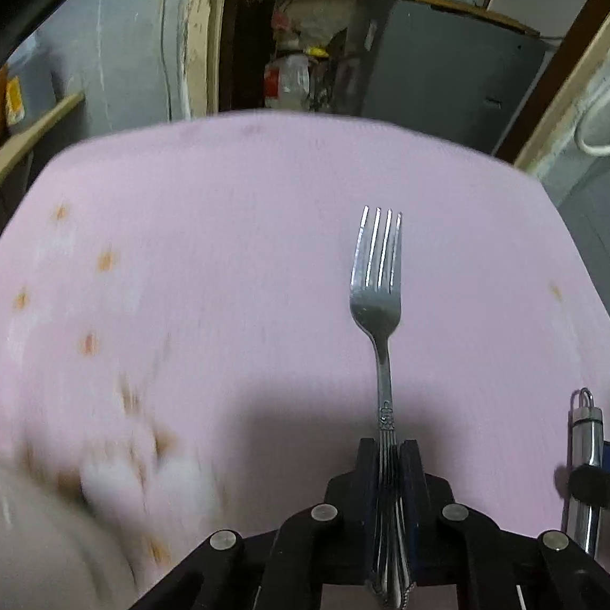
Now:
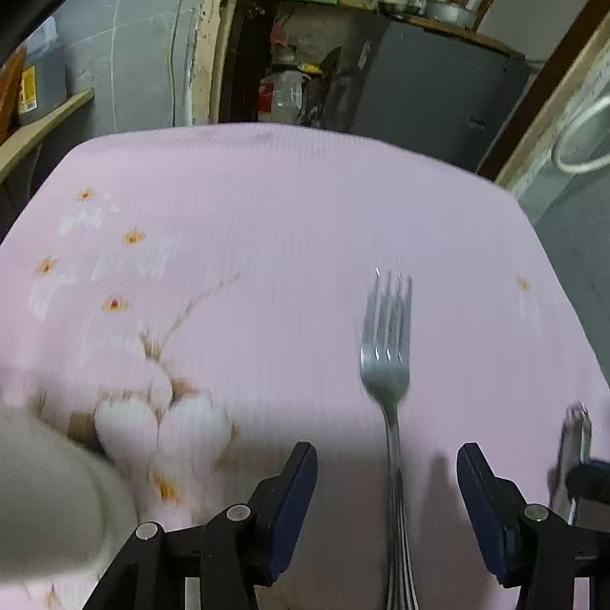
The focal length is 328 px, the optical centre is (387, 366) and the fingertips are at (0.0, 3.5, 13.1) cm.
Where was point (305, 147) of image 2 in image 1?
[300, 139]
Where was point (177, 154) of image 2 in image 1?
[155, 159]
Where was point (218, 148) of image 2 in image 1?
[201, 148]
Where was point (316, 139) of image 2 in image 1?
[313, 128]
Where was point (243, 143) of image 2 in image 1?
[230, 139]
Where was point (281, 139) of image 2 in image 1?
[273, 131]
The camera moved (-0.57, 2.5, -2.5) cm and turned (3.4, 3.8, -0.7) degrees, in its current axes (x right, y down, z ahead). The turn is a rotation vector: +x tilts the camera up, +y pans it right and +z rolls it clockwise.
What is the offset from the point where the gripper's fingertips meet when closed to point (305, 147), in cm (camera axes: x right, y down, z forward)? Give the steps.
Match in image 1: (300, 139)
Lens distortion: significant, but it mostly cancels in the depth
Corrected for the turn = (300, 139) rotated by (-3.4, -3.8, 0.7) degrees = (283, 162)
Parallax in x = 283 − 305 = -22 px
Pixels from centre = 283 − 387 = -104 px
Depth = (focal length × move right − pixels from centre × move ahead) ÷ parallax = (328 × (-0.57) − (-104) × (-2.5)) ÷ (-22) = (-186.96 − 260) ÷ (-22) = -446.96 ÷ (-22) = 20.3 cm
Right of the camera ≈ -6.3 cm
Down from the camera ≈ -16.7 cm
From the fingertips = (right, down, depth) − fingertips = (-6.3, -16.7, 20.3) − (0.0, 3.5, 13.1) = (-6.3, -20.2, 7.2) cm
Between the fingers? no
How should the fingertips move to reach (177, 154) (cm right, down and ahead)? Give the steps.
Match in image 1: (155, 159)
Lens distortion: too large to triangulate
Depth by eye ≈ 16.5 cm
Right of the camera ≈ -15.5 cm
Down from the camera ≈ -15.7 cm
From the fingertips = (right, down, depth) − fingertips = (-15.5, -15.7, 16.5) − (0.0, 3.5, 13.1) = (-15.5, -19.2, 3.4) cm
Between the fingers? no
